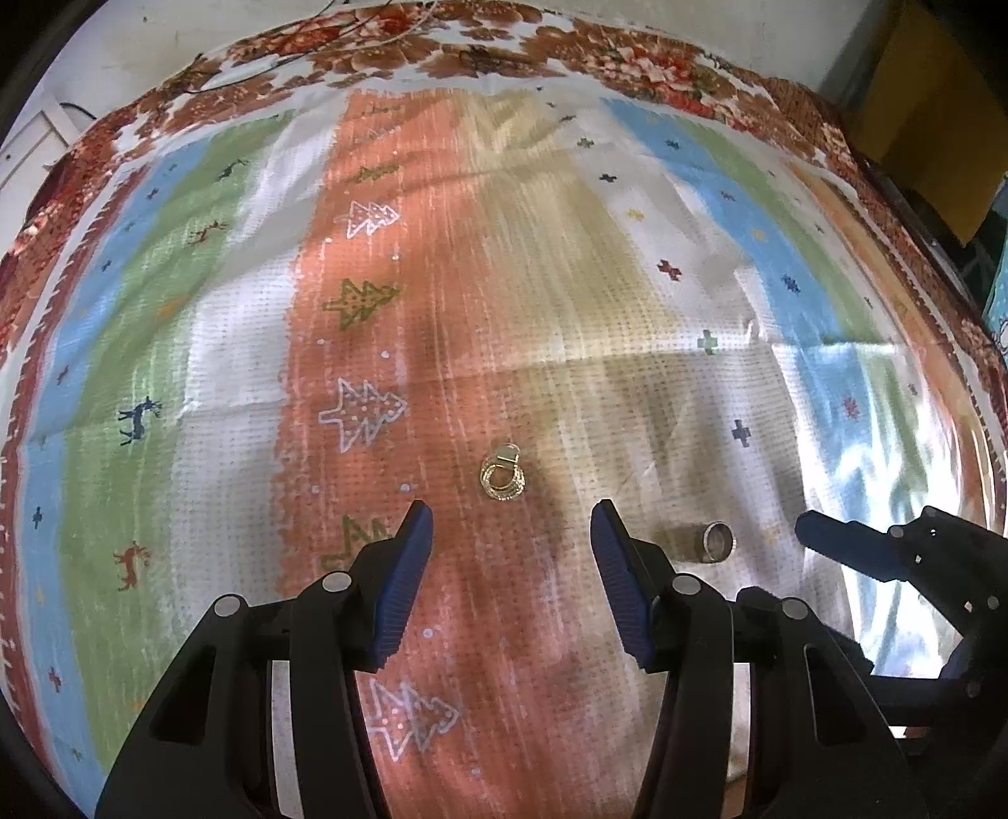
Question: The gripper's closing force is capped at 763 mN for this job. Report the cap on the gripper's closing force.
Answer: 763 mN

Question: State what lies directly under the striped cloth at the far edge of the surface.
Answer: A floral-patterned cloth

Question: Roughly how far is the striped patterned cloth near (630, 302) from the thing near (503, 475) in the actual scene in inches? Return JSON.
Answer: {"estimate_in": 5.0}

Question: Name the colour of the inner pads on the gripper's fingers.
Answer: Dark blue

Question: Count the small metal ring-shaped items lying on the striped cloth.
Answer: There are two small ring-shaped items.

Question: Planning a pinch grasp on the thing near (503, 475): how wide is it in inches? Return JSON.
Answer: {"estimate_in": 0.7}

